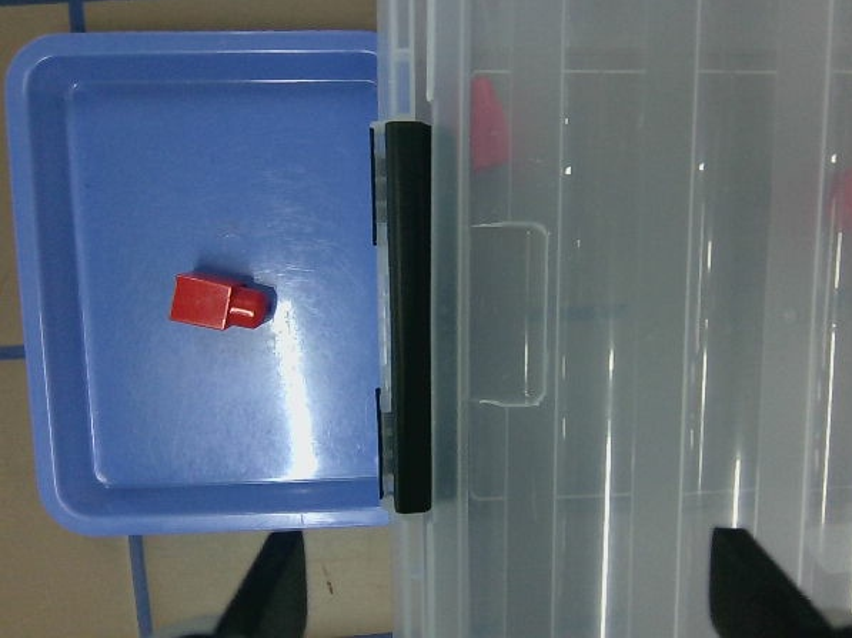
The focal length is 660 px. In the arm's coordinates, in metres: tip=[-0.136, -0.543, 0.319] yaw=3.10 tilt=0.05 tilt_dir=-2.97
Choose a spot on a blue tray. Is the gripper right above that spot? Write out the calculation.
Blue tray: at (173, 153)
Spot straight below the gripper: (458, 336)
Offset right in the image ~ -0.194 m
Offset up in the image ~ 0.131 m
Image right, in the arm's axes = (cos(yaw), sin(yaw)) = (cos(3.10), sin(3.10)) = (-0.999, 0.042)
Image up, in the arm's axes = (-sin(yaw), cos(yaw)) = (-0.042, -0.999)
Move = offset right * image right + offset up * image up = -0.194 * (-0.999, 0.042) + 0.131 * (-0.042, -0.999) = (0.188, -0.139) m
Target = tip + move = (-0.136, -0.543) + (0.188, -0.139) = (0.052, -0.682) m
Length of the move = sqrt(0.188**2 + (-0.139)**2) = 0.234 m
Lined up (within 0.02 m)? 0.234 >= 0.02, so no
